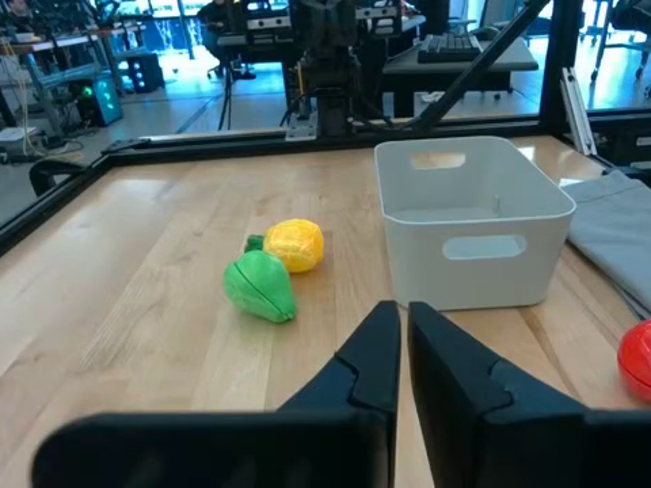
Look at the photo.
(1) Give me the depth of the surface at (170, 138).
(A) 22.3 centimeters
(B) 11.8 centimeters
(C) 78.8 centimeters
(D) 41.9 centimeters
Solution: C
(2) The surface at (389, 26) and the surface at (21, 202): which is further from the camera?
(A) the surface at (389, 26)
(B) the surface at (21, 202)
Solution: B
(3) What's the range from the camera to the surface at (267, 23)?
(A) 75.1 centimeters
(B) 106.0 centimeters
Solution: B
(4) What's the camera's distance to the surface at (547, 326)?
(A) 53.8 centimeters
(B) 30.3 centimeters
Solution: B
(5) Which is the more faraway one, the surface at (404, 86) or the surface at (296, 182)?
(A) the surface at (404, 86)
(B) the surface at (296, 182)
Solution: A
